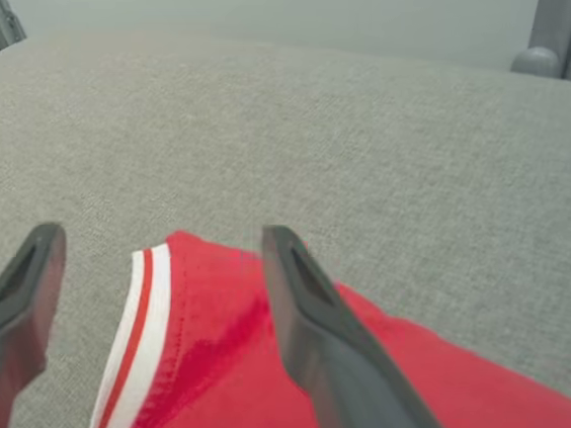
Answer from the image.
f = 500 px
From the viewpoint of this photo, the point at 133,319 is 16.3 centimetres away.
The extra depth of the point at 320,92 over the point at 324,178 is 6.9 centimetres.
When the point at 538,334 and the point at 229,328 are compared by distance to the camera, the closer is the point at 229,328.
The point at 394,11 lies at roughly 62.1 centimetres from the camera.
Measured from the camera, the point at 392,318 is 20.3 centimetres away.
